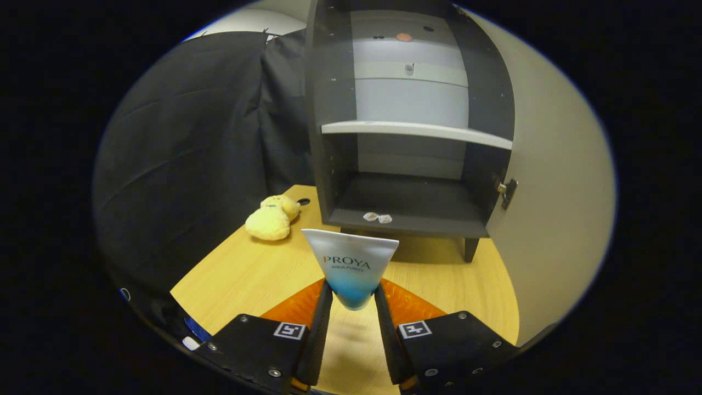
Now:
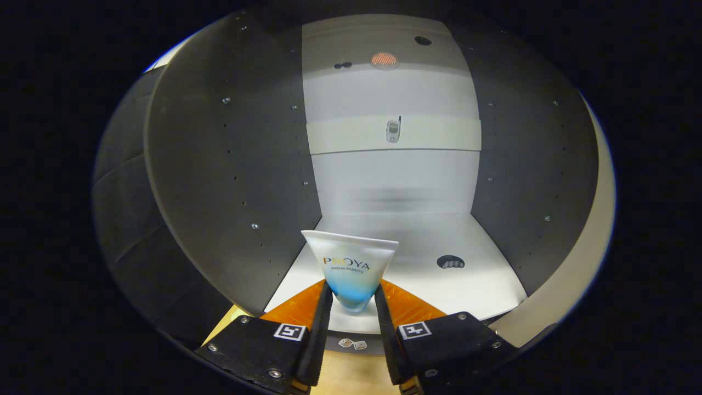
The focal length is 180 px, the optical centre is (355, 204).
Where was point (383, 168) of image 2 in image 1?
[403, 89]
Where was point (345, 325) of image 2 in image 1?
[383, 124]
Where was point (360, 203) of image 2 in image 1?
[386, 111]
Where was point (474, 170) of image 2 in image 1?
[464, 98]
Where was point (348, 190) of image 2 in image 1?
[378, 102]
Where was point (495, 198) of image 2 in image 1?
[477, 106]
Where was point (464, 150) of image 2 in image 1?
[456, 85]
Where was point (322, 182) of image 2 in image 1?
[360, 96]
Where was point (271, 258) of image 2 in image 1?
[334, 103]
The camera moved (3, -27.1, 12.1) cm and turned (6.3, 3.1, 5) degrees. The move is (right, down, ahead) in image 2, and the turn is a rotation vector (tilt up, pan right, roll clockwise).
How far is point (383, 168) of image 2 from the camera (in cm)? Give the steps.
Same point in image 1: (403, 89)
Lens distortion: too large to triangulate
Estimated depth ≈ 34.2 cm
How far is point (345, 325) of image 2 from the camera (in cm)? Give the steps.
Same point in image 1: (383, 124)
Lens distortion: too large to triangulate
Estimated depth ≈ 15.5 cm
